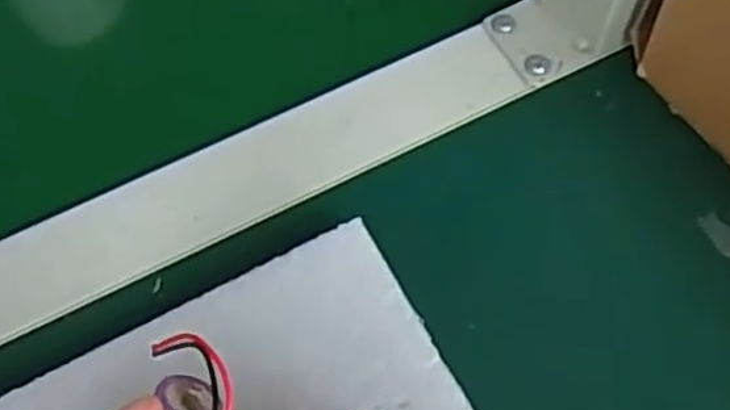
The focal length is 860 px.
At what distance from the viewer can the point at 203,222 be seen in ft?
1.118

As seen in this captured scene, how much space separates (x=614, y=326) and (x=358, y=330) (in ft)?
0.300

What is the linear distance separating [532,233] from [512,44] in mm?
89

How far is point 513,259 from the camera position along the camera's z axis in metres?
0.325

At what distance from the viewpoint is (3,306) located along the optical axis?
32.0cm

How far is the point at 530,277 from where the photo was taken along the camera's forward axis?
0.322 meters

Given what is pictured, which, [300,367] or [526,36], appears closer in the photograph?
[300,367]

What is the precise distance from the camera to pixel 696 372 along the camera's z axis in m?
0.308

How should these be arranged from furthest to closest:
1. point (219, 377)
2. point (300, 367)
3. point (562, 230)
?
point (562, 230), point (300, 367), point (219, 377)

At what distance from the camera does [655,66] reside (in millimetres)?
353

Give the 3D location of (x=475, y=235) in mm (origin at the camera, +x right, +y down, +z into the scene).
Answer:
(41, 11, 328)

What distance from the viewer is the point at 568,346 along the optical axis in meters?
0.310

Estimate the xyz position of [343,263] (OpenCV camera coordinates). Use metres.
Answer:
(-0.008, 0.021, 0.316)

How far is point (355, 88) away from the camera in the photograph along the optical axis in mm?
363

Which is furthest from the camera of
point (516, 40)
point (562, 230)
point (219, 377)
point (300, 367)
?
point (516, 40)

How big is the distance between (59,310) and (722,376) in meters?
0.240

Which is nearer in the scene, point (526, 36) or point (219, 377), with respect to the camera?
point (219, 377)

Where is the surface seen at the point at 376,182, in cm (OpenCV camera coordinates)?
(0.4, -0.9, 33.6)

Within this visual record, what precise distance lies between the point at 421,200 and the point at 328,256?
4.3 cm

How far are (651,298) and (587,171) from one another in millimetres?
55

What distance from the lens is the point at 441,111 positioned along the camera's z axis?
0.358m

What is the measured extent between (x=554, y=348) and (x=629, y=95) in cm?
11.5

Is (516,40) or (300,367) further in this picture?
(516,40)
